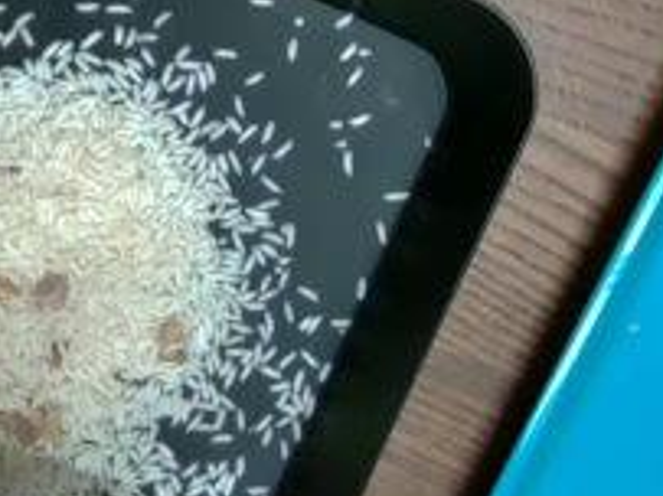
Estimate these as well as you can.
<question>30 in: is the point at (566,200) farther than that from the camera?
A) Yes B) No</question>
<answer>B) No</answer>
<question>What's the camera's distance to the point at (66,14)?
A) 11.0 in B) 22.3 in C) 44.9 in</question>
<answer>A) 11.0 in</answer>
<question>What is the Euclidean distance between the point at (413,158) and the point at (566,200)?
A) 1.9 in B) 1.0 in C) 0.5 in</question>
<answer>A) 1.9 in</answer>
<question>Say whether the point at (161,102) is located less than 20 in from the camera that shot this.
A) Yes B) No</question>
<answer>A) Yes</answer>
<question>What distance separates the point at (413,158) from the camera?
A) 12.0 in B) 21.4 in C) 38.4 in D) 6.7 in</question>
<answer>A) 12.0 in</answer>
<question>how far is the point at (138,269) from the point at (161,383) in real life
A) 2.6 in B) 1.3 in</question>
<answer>B) 1.3 in</answer>
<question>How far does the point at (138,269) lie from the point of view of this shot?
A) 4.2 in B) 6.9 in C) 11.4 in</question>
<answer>C) 11.4 in</answer>
